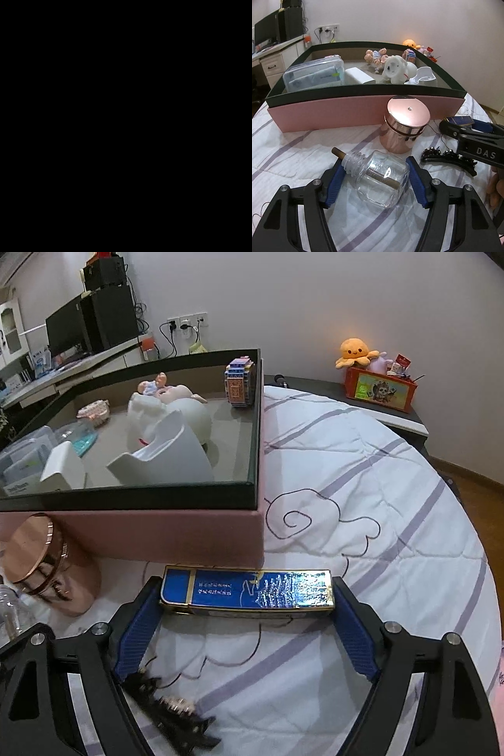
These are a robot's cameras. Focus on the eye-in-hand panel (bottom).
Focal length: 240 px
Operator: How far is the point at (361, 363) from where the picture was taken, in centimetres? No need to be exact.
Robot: roughly 83 cm
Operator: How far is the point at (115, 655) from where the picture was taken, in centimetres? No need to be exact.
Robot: roughly 6 cm
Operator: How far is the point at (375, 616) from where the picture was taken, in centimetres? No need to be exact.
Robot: roughly 8 cm
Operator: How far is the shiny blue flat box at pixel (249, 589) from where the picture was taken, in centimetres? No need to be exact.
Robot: roughly 10 cm
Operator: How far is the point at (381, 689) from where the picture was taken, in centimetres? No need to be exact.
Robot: roughly 4 cm
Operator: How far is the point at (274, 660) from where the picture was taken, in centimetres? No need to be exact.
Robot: roughly 9 cm
